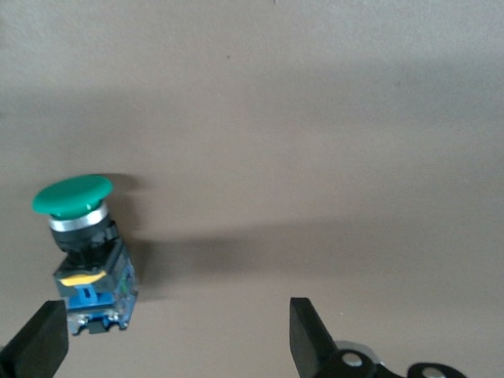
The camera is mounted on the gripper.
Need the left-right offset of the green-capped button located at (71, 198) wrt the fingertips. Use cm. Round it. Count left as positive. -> 5
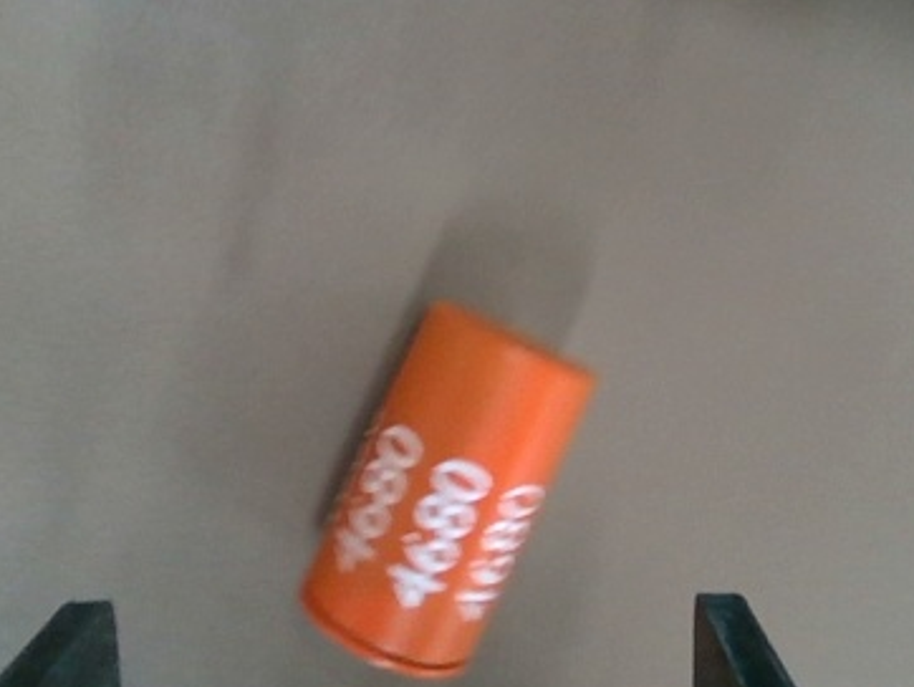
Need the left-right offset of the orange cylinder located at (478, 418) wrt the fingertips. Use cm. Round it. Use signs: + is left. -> -1
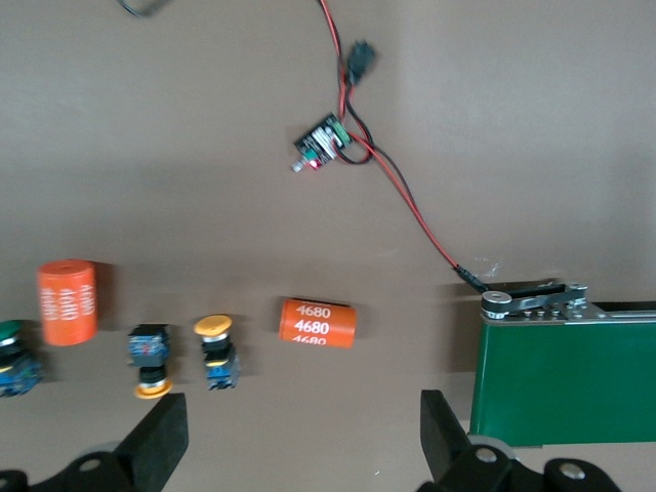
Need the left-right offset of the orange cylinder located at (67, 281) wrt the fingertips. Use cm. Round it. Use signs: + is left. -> 26
